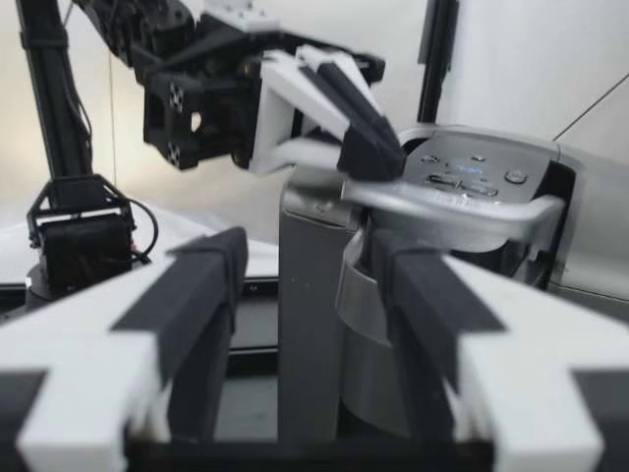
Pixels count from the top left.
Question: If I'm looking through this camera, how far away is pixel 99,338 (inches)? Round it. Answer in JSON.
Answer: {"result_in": 3}

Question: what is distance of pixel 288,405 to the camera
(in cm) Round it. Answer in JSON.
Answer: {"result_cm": 47}

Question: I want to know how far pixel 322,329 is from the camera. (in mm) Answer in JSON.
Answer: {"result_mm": 429}

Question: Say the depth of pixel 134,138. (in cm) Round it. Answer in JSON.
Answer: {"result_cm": 104}

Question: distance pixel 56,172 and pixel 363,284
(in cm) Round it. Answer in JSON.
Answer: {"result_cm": 41}

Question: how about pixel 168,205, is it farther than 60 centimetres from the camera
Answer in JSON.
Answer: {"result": true}

